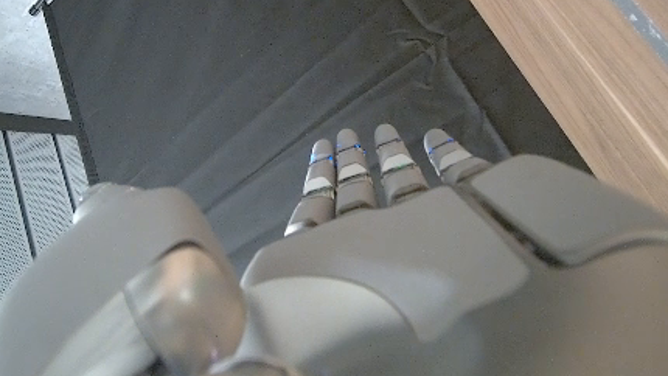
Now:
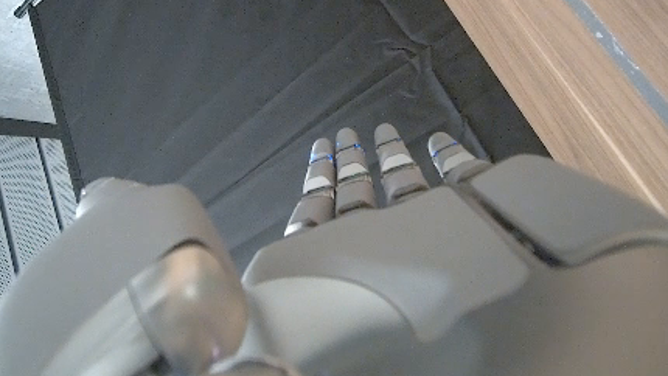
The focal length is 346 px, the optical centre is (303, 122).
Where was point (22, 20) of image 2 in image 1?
[37, 19]
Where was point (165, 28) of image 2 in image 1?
[176, 23]
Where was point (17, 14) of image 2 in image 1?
[32, 12]
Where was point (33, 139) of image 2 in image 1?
[49, 135]
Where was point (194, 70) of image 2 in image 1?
[206, 65]
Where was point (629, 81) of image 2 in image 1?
[666, 66]
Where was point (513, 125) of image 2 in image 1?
[534, 115]
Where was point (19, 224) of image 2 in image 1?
[37, 219]
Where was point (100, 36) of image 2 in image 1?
[112, 32]
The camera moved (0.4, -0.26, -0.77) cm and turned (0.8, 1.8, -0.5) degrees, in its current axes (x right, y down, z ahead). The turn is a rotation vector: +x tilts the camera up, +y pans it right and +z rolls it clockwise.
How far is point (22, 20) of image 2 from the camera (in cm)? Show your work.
Match in image 1: (37, 19)
Lens distortion: small, but non-square pixels can throw off triangulation
Estimated depth ≈ 111.8 cm
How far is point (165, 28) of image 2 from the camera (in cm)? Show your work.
Match in image 1: (176, 23)
Lens distortion: small, but non-square pixels can throw off triangulation
Estimated depth ≈ 78.1 cm
